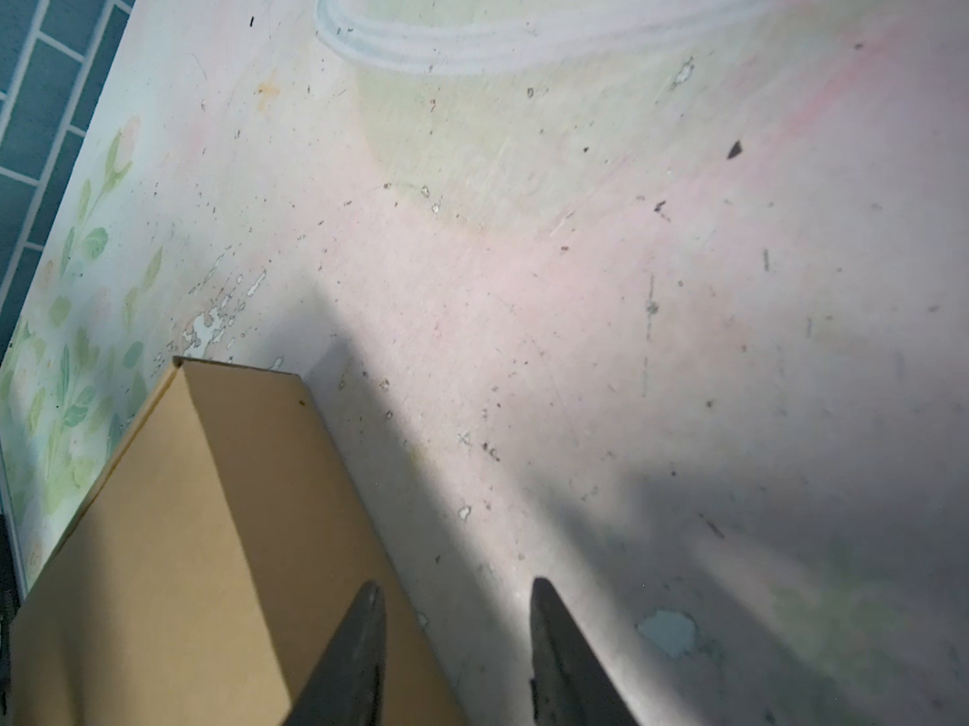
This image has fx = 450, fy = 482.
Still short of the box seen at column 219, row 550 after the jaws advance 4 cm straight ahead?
no
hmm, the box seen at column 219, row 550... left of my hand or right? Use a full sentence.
In this image, the box seen at column 219, row 550 sits on the gripper's left.
